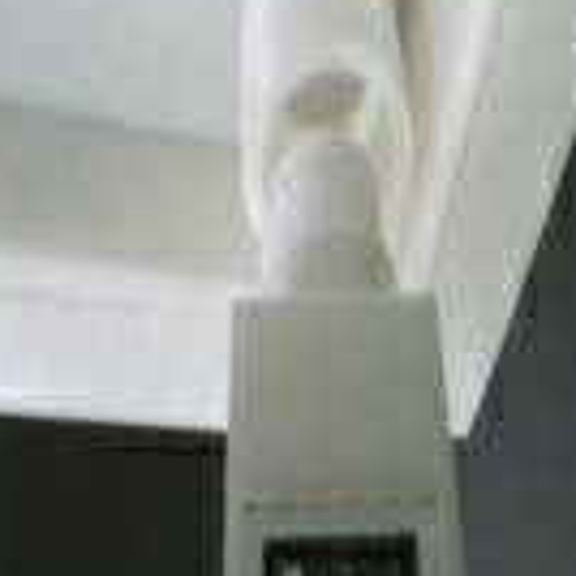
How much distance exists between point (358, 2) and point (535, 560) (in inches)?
6.49

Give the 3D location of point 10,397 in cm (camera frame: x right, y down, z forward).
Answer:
(-5.9, 1.3, 14.5)

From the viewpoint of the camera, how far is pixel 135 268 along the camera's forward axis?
0.139 metres

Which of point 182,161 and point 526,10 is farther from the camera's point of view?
point 182,161

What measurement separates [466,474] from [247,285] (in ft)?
0.358

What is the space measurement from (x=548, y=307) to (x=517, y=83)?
0.249 ft

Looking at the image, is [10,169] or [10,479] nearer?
[10,169]

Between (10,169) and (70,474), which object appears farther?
(70,474)

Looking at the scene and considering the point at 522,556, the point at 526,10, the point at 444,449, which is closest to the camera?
the point at 444,449

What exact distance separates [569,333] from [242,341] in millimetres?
142

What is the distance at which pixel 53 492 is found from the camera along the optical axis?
20.9 cm

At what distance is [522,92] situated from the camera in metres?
0.127

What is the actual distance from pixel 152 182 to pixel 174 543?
96 millimetres

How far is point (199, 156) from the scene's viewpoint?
6.13 inches

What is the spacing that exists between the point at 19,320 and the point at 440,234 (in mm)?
86

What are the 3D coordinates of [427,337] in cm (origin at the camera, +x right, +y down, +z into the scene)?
(1.8, 0.4, 8.5)

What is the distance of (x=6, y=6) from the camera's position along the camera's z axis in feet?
0.466

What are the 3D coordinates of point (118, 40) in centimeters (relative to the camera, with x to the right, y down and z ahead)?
(-3.6, -2.9, 14.7)

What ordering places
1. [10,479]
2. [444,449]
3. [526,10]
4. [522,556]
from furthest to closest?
1. [522,556]
2. [10,479]
3. [526,10]
4. [444,449]

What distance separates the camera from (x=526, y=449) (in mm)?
217

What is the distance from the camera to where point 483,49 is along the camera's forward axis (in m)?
0.123

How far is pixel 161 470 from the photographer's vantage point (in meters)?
0.208

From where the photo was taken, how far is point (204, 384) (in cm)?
14.9
